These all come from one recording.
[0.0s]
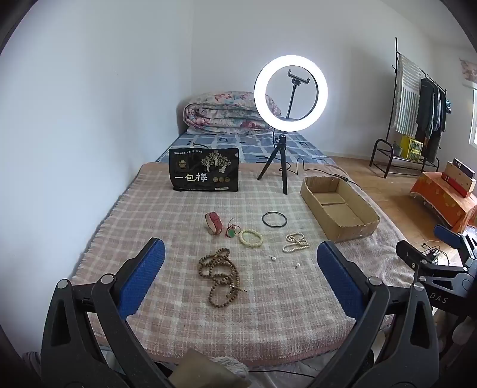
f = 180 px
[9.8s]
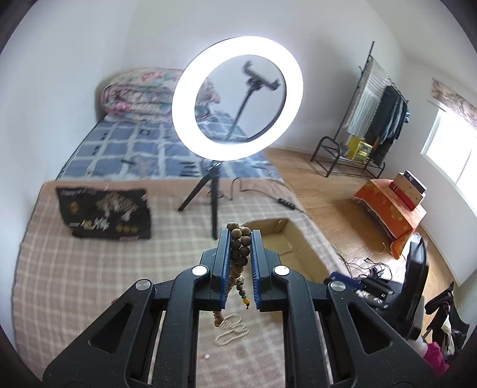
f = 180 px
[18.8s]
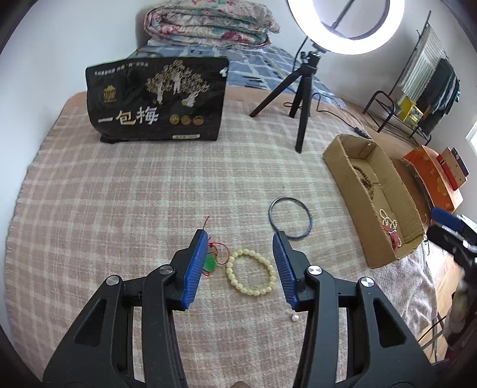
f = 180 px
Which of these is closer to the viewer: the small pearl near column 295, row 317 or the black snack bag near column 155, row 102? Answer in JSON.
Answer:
{"estimate": "small pearl"}
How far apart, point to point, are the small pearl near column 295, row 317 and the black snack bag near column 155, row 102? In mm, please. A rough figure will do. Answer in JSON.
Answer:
{"estimate_mm": 364}
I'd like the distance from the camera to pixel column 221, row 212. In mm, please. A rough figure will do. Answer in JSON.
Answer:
{"estimate_mm": 245}
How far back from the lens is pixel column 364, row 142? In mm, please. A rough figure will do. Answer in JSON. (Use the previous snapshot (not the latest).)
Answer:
{"estimate_mm": 1886}
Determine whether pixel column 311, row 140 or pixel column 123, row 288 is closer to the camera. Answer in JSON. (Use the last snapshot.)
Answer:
{"estimate": "pixel column 123, row 288"}
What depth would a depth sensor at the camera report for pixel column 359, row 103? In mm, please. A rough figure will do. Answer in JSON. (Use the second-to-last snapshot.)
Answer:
{"estimate_mm": 1516}
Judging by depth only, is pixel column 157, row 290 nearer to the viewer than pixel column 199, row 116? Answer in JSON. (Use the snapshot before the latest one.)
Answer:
{"estimate": true}
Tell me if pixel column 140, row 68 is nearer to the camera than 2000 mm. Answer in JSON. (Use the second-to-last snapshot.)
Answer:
{"estimate": true}
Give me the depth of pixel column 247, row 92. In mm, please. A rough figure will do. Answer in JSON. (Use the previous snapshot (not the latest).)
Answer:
{"estimate_mm": 298}
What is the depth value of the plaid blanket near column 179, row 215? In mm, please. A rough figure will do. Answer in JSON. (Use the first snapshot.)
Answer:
{"estimate_mm": 507}
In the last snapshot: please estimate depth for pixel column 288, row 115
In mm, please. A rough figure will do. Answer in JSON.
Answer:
{"estimate_mm": 432}
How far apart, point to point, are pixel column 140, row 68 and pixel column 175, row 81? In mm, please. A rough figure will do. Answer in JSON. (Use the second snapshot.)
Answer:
{"estimate_mm": 558}
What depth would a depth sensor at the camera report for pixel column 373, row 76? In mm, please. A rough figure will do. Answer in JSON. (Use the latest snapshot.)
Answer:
{"estimate_mm": 1363}
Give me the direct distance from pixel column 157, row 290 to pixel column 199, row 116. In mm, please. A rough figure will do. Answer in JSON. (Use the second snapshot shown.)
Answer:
{"estimate_mm": 1179}
